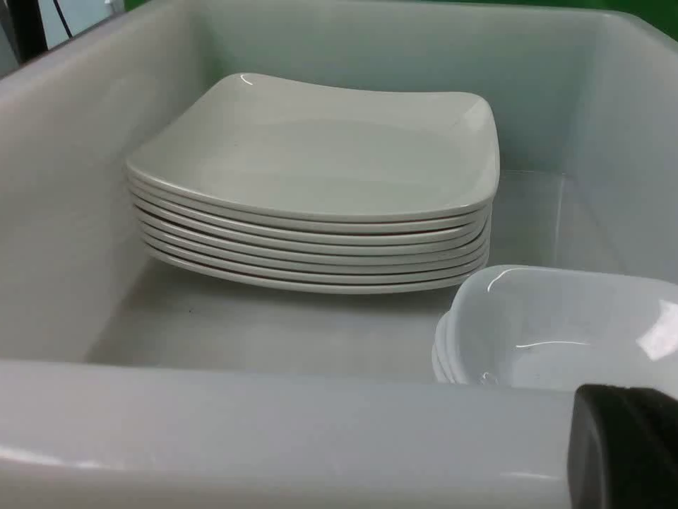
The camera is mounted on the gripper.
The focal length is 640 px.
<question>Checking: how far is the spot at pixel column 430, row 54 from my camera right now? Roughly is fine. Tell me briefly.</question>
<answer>The camera is separated from the spot at pixel column 430, row 54 by 56 centimetres.</answer>
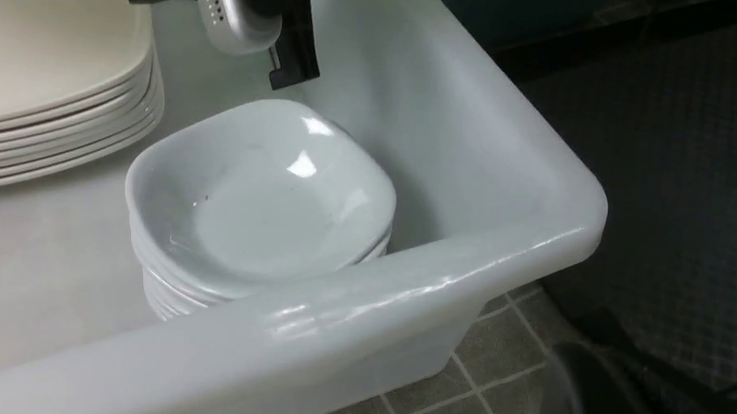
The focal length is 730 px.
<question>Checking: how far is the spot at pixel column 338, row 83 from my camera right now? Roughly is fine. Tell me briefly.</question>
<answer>The camera is separated from the spot at pixel column 338, row 83 by 49 centimetres.</answer>
